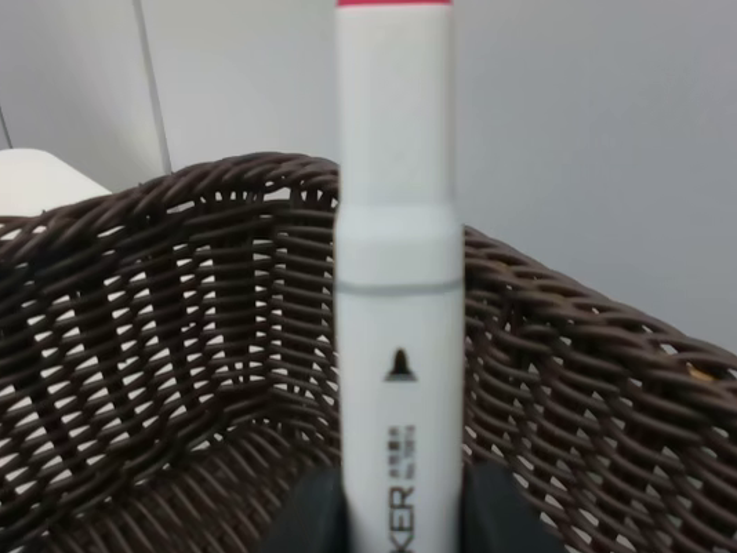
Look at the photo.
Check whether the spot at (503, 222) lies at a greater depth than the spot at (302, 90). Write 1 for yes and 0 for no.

0

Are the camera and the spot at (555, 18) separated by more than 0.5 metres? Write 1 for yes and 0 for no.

0

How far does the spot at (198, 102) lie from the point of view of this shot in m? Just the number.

0.517

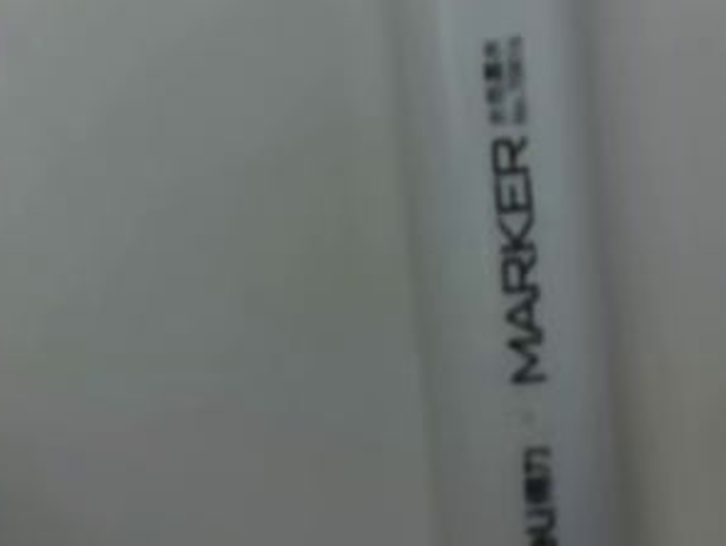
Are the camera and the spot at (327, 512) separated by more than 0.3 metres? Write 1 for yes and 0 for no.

0

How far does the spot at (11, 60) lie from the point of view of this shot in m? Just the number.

0.138

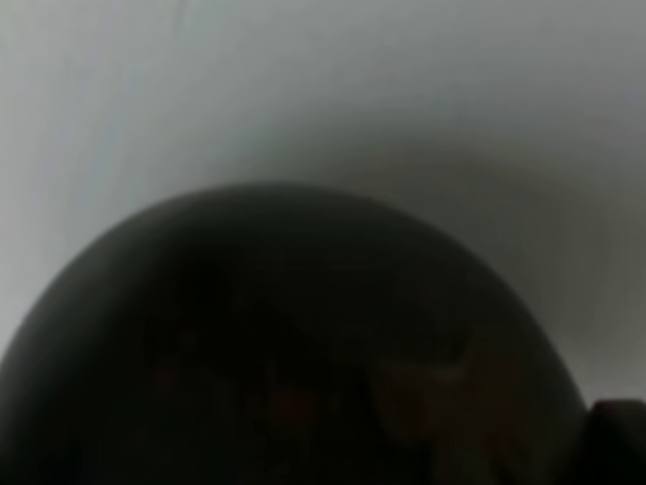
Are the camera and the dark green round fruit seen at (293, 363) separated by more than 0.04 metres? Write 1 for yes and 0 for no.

1

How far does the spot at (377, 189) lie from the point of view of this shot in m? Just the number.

0.144

